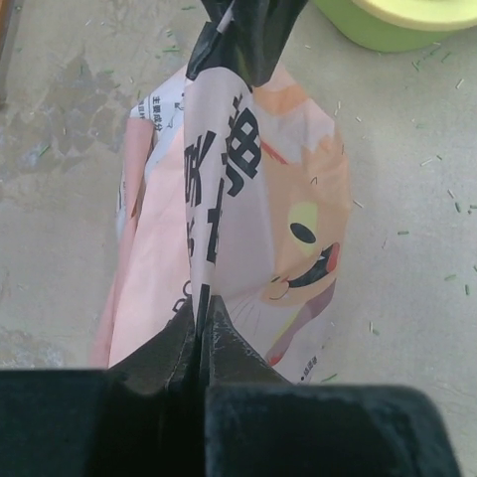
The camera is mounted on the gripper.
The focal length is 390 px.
(1) What left-right shift would put the TCP in line with the litter box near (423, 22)? Use centimeters.
Solution: right by 11.4 centimeters
